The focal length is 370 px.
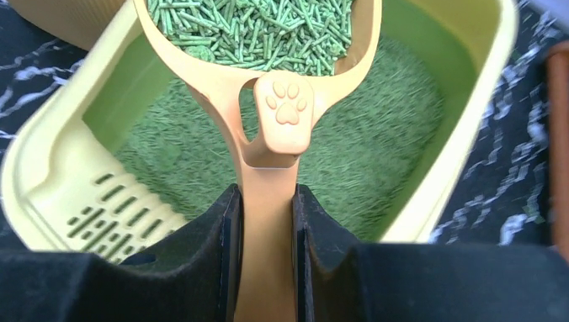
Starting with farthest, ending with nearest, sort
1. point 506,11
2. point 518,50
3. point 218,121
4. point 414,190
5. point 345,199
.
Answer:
point 518,50 > point 345,199 > point 506,11 > point 414,190 > point 218,121

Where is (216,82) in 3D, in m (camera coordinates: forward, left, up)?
(0.126, 0.024, 0.027)

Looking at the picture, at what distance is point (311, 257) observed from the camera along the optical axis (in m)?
0.076

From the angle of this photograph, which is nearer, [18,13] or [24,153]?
[24,153]

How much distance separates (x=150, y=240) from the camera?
0.774 feet

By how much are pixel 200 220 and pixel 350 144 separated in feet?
0.886

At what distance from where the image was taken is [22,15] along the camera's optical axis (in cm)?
36.6

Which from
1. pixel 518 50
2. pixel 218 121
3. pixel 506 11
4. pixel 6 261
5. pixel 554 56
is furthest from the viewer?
pixel 518 50

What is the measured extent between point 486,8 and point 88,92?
292mm

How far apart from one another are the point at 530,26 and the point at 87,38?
525 mm

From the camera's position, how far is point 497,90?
0.419 meters

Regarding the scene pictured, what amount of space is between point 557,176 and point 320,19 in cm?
34.9

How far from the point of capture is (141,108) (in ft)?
1.127

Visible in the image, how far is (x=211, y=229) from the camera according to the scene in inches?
3.75

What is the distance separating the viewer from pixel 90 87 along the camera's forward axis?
0.796 ft

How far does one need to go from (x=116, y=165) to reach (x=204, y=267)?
0.212 m

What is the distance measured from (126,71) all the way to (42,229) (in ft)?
0.450

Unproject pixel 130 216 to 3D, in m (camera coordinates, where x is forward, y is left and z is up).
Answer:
(0.240, 0.101, -0.036)

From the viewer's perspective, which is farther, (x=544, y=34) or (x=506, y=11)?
(x=544, y=34)

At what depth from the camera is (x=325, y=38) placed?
155mm

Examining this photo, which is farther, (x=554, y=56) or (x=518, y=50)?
(x=518, y=50)

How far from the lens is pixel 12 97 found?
34.7 cm

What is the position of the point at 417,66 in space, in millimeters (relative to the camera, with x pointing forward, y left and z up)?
(365, -135, 96)
